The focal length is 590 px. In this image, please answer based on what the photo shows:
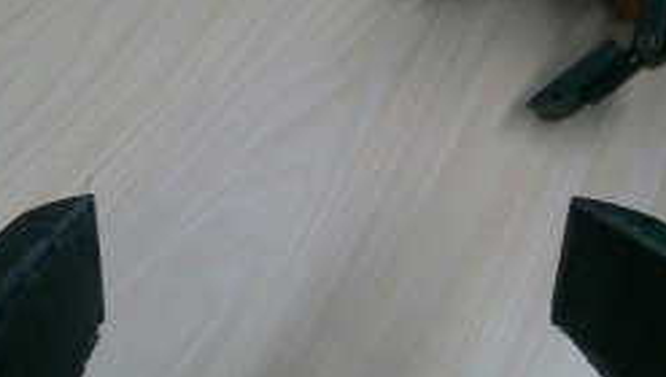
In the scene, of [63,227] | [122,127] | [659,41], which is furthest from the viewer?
[122,127]

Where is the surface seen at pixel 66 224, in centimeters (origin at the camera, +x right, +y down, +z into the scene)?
(-3.9, 0.5, 8.1)

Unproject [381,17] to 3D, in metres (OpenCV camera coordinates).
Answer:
(0.024, -0.086, 0.298)

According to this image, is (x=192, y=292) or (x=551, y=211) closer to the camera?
(x=192, y=292)

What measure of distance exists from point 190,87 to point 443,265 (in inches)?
5.35

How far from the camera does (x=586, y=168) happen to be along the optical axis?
10.11 inches

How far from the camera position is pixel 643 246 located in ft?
0.271

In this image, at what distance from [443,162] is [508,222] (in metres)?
0.036

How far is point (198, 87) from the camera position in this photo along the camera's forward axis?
264 millimetres

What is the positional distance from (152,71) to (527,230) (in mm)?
178

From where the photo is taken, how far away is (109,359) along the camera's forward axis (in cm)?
19.5

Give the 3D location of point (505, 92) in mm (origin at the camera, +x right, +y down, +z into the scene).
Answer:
(78, -44, 276)

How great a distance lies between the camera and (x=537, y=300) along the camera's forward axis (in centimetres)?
22.3

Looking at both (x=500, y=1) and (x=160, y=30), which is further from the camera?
(x=500, y=1)

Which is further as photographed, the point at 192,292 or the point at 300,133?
the point at 300,133

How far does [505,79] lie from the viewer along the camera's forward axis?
280mm

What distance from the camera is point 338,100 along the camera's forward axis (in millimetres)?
266

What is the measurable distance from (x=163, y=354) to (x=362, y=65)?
6.23 inches

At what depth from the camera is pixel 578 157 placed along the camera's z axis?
0.259 metres

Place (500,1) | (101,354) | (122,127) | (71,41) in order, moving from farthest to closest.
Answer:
(500,1) > (71,41) > (122,127) > (101,354)

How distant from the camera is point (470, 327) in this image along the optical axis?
21.5cm

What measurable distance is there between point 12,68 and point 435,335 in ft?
0.725

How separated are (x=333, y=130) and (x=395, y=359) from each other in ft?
0.331
